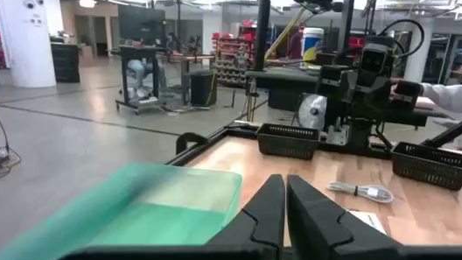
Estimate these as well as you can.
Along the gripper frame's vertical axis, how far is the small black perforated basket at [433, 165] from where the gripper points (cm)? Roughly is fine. down 15 centimeters
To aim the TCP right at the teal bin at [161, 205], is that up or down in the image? down
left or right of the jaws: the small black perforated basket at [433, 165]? right
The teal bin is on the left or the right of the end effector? left
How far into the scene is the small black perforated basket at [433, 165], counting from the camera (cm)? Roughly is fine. 46 centimeters
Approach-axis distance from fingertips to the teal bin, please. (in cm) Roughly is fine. 22 centimeters
